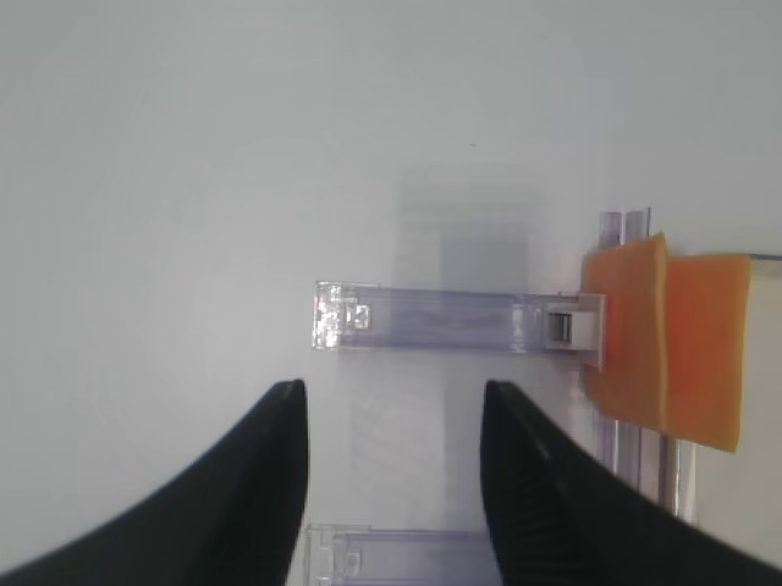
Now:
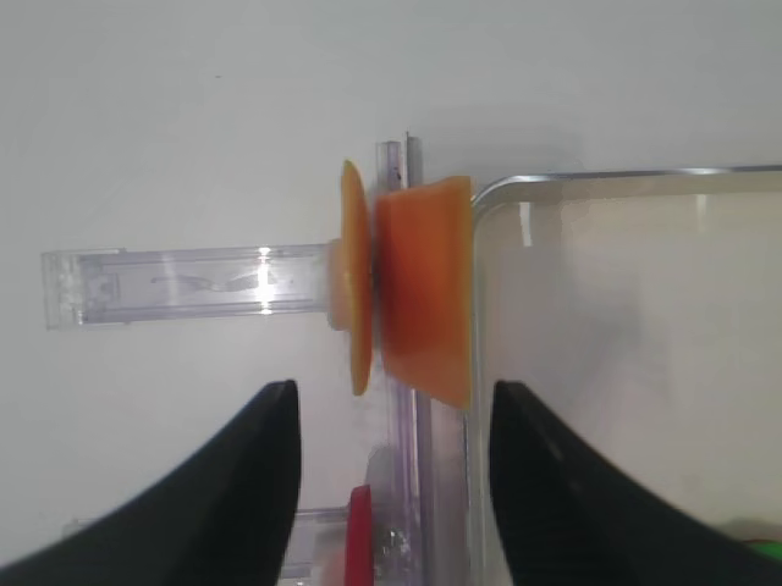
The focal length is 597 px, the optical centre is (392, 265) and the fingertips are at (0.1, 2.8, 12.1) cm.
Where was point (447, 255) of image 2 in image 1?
[728, 316]
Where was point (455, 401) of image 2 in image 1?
[718, 443]
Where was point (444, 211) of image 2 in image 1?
[725, 279]
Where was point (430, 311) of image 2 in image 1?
[696, 362]
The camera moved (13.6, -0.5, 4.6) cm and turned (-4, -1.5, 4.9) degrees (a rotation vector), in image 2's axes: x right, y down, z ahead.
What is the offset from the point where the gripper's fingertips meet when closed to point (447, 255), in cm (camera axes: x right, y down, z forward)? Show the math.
Match in image 1: (728, 316)
Lens distortion: small
Without the rotation = (728, 316) rotated by (4, 1.5, -4.9) degrees = (750, 245)
Shift in x = 750 - 447 = 303 px
Pixels from centre = 750 - 392 = 358 px
Depth = (focal length · move right - pixels from centre · move ahead) / shift = (597 · 13.6 - 358 · 4.6) / 303 = (8119.2 - 1646.8) / 303 = 6472.4 / 303 = 21.4 cm
Right of the camera = (x - centre x) · depth / focal length = (447 - 392) · 21.4 / 597 = 2.0 cm
Down from the camera = (y - centre y) · depth / focal length = (255 - 265) · 21.4 / 597 = -0.4 cm
Offset = (right, down, depth) - fingertips = (2.0, -0.4, 21.4) - (0.1, 2.8, 12.1) = (1.9, -3.2, 9.3) cm
Between the fingers? no
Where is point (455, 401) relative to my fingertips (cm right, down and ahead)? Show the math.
Match in image 1: (718, 443)
Lens distortion: small
Without the rotation = (718, 443) rotated by (4, 1.5, -4.9) degrees = (745, 372)
Shift in x = 745 - 455 = 290 px
Pixels from centre = 745 - 392 = 353 px
Depth = (focal length · move right - pixels from centre · move ahead) / shift = (597 · 13.6 - 353 · 4.6) / 290 = (8119.2 - 1623.8) / 290 = 6495.4 / 290 = 22.4 cm
Right of the camera = (x - centre x) · depth / focal length = (455 - 392) · 22.4 / 597 = 2.4 cm
Down from the camera = (y - centre y) · depth / focal length = (401 - 265) · 22.4 / 597 = 5.1 cm
Offset = (right, down, depth) - fingertips = (2.4, 5.1, 22.4) - (0.1, 2.8, 12.1) = (2.3, 2.3, 10.3) cm
Between the fingers? no
